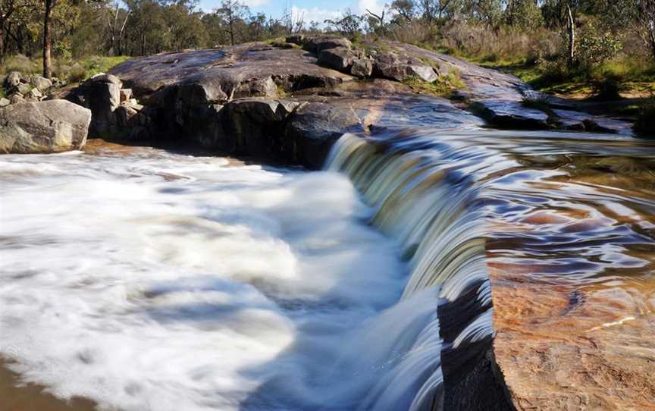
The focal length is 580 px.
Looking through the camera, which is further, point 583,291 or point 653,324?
point 583,291

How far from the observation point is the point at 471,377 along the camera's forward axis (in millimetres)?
2016

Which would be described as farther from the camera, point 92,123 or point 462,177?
point 92,123

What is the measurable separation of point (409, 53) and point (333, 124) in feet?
20.3

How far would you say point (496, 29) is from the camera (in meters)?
28.8

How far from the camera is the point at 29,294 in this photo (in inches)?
182

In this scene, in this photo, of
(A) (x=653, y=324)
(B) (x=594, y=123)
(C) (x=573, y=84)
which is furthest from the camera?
(C) (x=573, y=84)

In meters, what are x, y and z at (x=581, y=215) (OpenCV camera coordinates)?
(1.85, 0.07, 4.23)

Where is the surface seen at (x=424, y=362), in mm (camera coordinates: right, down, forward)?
(475, 769, 2857)

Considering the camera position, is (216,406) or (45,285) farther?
(45,285)

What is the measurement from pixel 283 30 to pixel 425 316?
43880 mm

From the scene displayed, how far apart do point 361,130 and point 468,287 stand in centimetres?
761

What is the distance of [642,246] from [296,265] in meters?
3.28

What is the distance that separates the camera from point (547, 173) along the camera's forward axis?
5895mm

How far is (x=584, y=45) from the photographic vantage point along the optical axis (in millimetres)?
17047

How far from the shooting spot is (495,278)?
292 centimetres

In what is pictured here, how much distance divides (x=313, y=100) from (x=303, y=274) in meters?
7.32

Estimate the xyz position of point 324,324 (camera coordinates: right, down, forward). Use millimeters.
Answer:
(-27, 926, 4543)

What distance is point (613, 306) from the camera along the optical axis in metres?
2.56

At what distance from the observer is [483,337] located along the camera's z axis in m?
2.31

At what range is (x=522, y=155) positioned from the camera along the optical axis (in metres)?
7.01

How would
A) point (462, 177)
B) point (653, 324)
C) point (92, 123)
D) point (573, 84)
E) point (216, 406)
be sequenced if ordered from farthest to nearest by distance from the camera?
1. point (573, 84)
2. point (92, 123)
3. point (462, 177)
4. point (216, 406)
5. point (653, 324)

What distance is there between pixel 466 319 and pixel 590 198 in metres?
2.62
